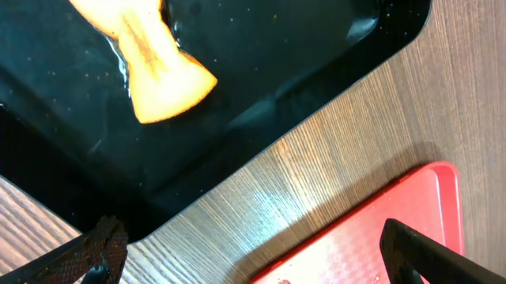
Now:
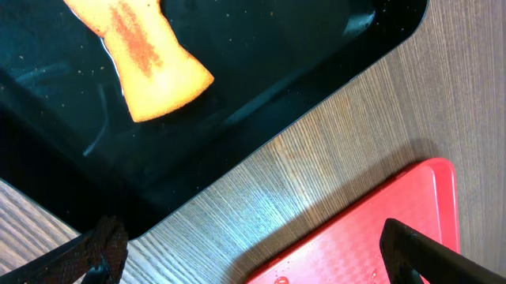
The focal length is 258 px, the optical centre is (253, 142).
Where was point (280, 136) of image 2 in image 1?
[283, 140]
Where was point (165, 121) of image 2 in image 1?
[169, 123]
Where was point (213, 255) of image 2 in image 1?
[216, 257]
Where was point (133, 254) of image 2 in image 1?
[136, 256]
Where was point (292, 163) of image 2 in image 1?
[294, 166]
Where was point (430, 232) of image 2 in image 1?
[434, 236]
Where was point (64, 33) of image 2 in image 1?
[71, 37]
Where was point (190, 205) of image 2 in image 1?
[193, 208]
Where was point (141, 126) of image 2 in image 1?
[145, 129]
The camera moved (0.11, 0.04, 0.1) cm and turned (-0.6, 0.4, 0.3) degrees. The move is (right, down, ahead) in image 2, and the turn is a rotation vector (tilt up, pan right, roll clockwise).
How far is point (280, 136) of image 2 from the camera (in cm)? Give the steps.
Match in image 1: (283, 140)
Lens distortion: small
With the camera's turn undone = (283, 140) rotated by (0.6, -0.4, -0.3) degrees = (281, 137)
Parallax in x = 281 - 280 = 1 px, too small to triangulate
Depth by eye ~ 22.2 cm
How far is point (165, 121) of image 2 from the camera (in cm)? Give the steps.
Match in image 1: (169, 123)
Lens distortion: small
With the camera's turn undone = (169, 123) rotated by (0.6, -0.4, -0.3) degrees = (167, 121)
Parallax in x = 167 - 165 = 2 px, too small to triangulate
Depth by eye ~ 18.4 cm
